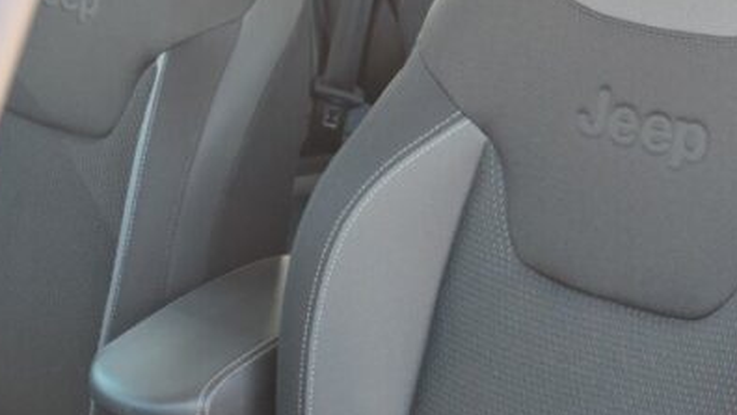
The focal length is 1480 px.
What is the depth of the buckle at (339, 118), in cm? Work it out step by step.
Edges: (329, 84), (329, 154)
Real size ≈ 10.8 cm
Size in pixels = 154 - 84 = 70 px
Distance = focal length * real size / size in pixels = 1480 * 10.8 / 70 = 228.3 cm
